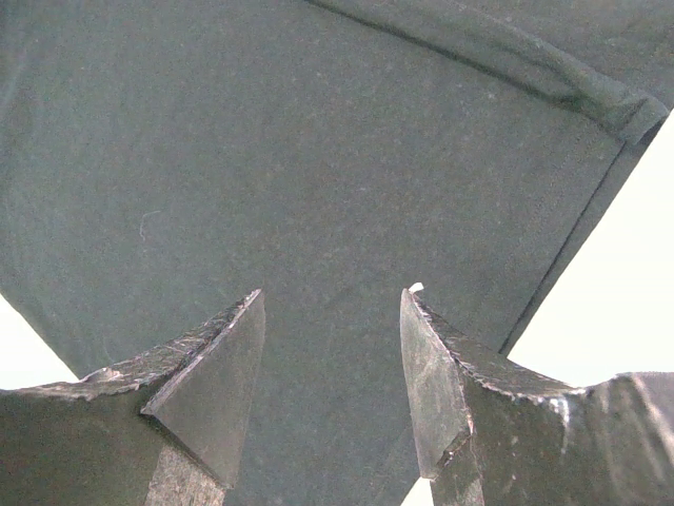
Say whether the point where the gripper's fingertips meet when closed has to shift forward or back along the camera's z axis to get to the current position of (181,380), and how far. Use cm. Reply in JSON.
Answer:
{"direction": "back", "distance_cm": 7.3}

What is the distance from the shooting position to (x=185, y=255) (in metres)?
0.306

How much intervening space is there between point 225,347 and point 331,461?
19.3 centimetres

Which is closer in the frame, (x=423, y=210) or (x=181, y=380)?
(x=181, y=380)

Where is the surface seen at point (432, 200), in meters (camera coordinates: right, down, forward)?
(0.053, -0.030, 0.251)

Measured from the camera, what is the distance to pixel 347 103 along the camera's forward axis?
0.893 ft

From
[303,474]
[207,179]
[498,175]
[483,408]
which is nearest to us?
[483,408]

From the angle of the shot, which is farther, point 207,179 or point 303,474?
point 207,179

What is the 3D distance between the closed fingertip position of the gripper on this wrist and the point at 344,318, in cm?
11.7

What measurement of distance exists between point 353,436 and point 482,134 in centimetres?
20.0

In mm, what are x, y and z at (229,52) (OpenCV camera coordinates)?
(-86, -147, 305)

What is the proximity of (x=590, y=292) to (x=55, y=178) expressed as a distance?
41.7 centimetres

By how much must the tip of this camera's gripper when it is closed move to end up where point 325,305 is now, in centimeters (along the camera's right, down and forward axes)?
(-0.7, 1.7, 11.9)

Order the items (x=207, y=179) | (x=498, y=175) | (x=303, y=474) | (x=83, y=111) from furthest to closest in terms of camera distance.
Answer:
(x=83, y=111) > (x=207, y=179) > (x=303, y=474) > (x=498, y=175)

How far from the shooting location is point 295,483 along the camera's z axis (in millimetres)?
267

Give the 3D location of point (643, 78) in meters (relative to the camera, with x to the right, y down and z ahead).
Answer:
(0.159, -0.092, 0.218)

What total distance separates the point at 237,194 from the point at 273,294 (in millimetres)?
76

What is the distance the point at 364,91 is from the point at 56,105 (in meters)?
0.285

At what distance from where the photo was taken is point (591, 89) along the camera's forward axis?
0.697 feet

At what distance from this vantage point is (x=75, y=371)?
335 millimetres

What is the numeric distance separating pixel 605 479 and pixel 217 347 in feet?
0.262

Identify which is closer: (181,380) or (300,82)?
(181,380)

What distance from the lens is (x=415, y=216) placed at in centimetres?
25.3

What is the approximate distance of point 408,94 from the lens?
10.21 inches

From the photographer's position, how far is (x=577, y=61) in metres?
0.216

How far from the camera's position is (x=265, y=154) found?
11.39 inches

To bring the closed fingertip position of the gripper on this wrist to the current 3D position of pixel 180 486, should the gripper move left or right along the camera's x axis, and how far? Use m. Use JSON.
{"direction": "left", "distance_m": 0.026}
